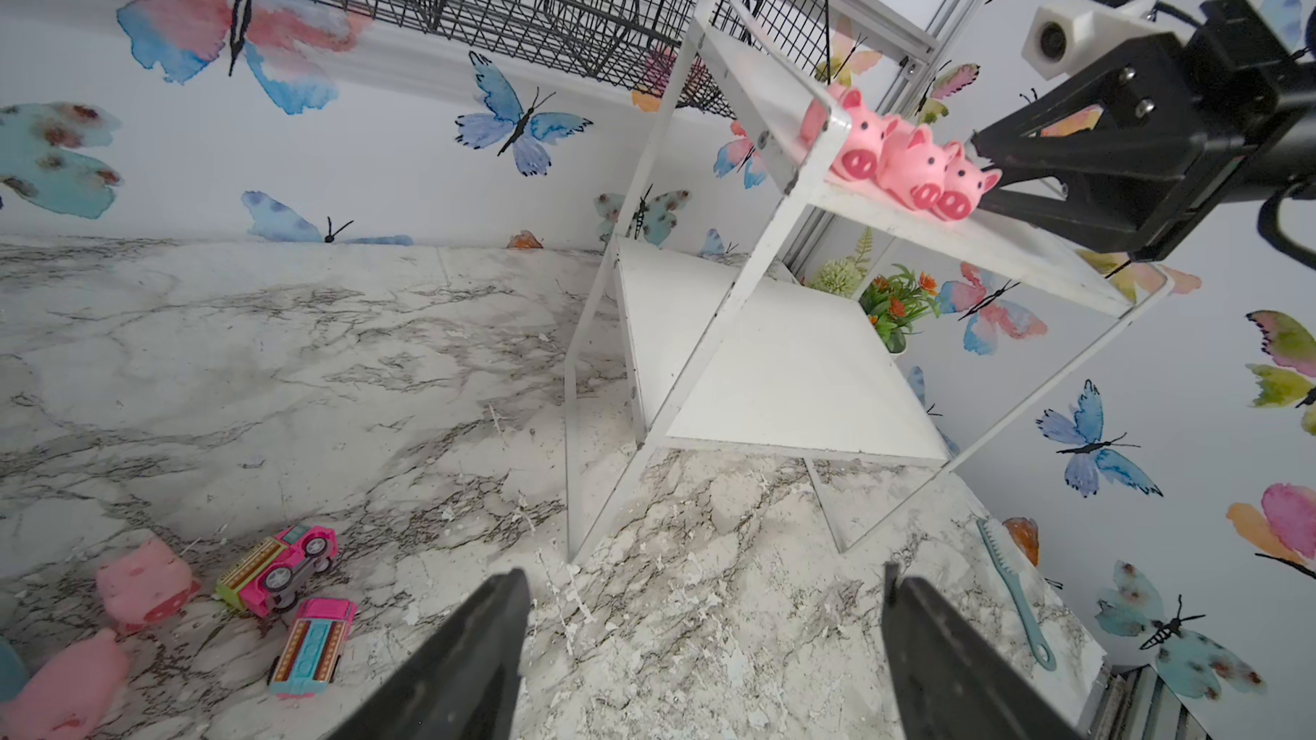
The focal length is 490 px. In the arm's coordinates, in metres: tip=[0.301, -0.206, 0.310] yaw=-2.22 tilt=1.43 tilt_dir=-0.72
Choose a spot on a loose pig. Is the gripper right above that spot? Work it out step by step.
Loose pig: pixel (143, 582)
Going straight down, the gripper lands: below the picture
Gap right in the picture ≈ -0.199 m
Gap up in the picture ≈ 0.084 m
Picture right, in the arm's axes = (cos(yaw), sin(yaw)) = (cos(-2.22), sin(-2.22)) = (-0.605, -0.797)
Picture up, in the arm's axes = (-sin(yaw), cos(yaw)) = (0.797, -0.605)
Move = gap right · picture right + gap up · picture up = -0.199 · (-0.605, -0.797) + 0.084 · (0.797, -0.605) = (0.187, 0.108) m
Target = tip + move = (0.301, -0.206) + (0.187, 0.108) = (0.488, -0.098) m
Length of the move = √(0.187² + 0.108²) = 0.216 m
Lined up (within 0.02 m)? 0.216 ≥ 0.02, so no
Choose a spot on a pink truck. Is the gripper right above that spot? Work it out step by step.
Pink truck: pixel (277, 567)
Going straight down, the gripper lands: below the picture
Gap right in the picture ≈ -0.148 m
Gap up in the picture ≈ 0.102 m
Picture right, in the arm's axes = (cos(yaw), sin(yaw)) = (cos(-2.22), sin(-2.22)) = (-0.605, -0.797)
Picture up, in the arm's axes = (-sin(yaw), cos(yaw)) = (0.797, -0.605)
Move = gap right · picture right + gap up · picture up = -0.148 · (-0.605, -0.797) + 0.102 · (0.797, -0.605) = (0.171, 0.056) m
Target = tip + move = (0.301, -0.206) + (0.171, 0.056) = (0.472, -0.150) m
Length of the move = √(0.171² + 0.056²) = 0.180 m
Lined up (within 0.02 m)? 0.180 ≥ 0.02, so no
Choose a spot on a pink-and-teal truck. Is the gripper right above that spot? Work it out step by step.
Pink-and-teal truck: pixel (312, 643)
Going straight down, the gripper lands: below the picture
Gap right in the picture ≈ -0.110 m
Gap up in the picture ≈ 0.069 m
Picture right, in the arm's axes = (cos(yaw), sin(yaw)) = (cos(-2.22), sin(-2.22)) = (-0.605, -0.797)
Picture up, in the arm's axes = (-sin(yaw), cos(yaw)) = (0.797, -0.605)
Move = gap right · picture right + gap up · picture up = -0.110 · (-0.605, -0.797) + 0.069 · (0.797, -0.605) = (0.122, 0.046) m
Target = tip + move = (0.301, -0.206) + (0.122, 0.046) = (0.423, -0.160) m
Length of the move = √(0.122² + 0.046²) = 0.130 m
Lined up (within 0.02 m)? 0.130 ≥ 0.02, so no
